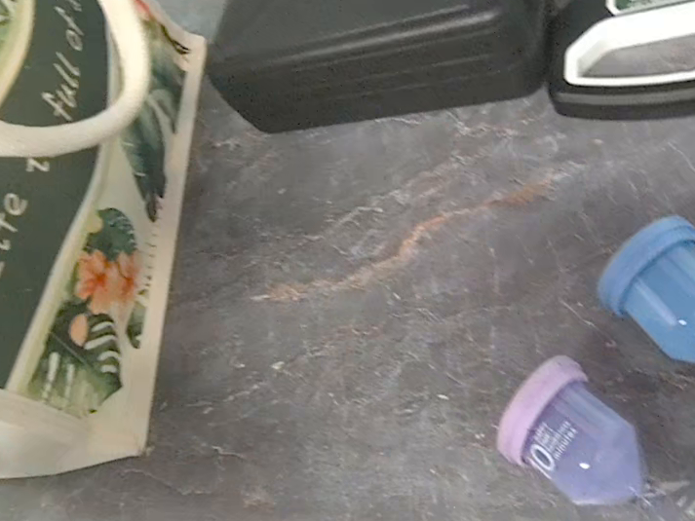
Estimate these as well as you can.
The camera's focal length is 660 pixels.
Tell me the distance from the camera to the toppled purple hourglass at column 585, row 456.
0.223m.
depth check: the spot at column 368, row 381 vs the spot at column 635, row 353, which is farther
The spot at column 368, row 381.
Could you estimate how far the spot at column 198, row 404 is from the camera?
0.370m.
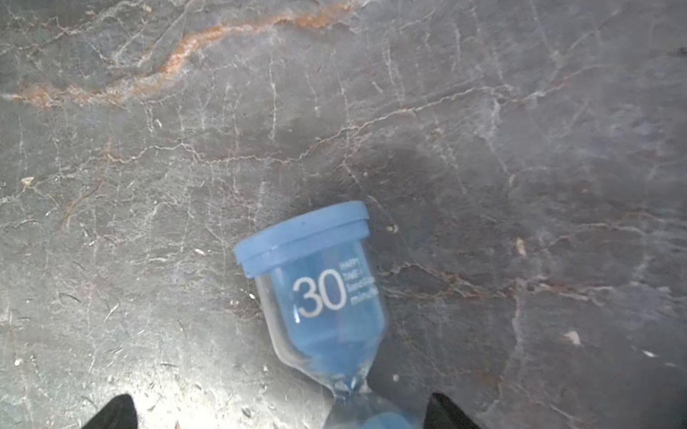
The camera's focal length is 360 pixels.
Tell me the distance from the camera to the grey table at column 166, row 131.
0.146m.
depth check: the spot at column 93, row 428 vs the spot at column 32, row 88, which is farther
The spot at column 32, row 88.
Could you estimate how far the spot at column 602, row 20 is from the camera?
0.137m.
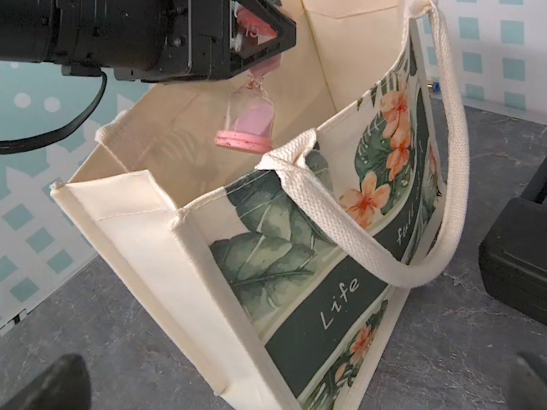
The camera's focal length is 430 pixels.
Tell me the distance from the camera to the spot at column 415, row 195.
0.330m.
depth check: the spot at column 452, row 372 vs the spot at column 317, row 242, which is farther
The spot at column 452, row 372.
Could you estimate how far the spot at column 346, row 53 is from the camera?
0.391m.
